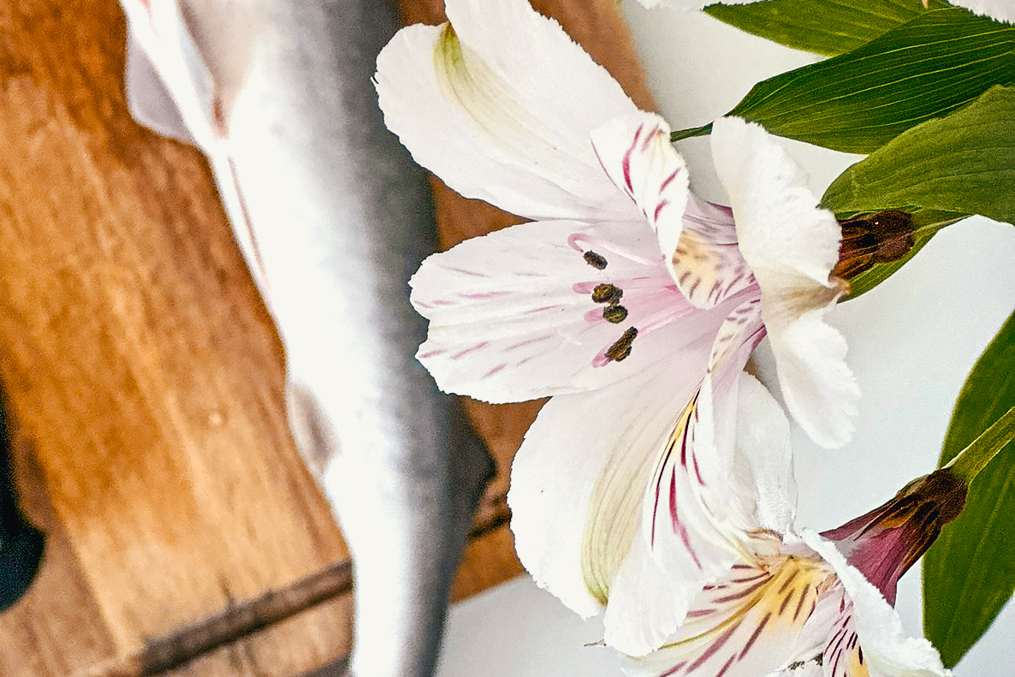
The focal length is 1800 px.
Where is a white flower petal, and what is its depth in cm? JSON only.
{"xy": [791, 274], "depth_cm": 20.2}
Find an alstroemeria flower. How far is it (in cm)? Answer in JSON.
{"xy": [614, 304], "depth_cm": 22.0}
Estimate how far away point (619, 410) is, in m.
0.22
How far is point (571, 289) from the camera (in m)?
0.22
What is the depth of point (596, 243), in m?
0.22
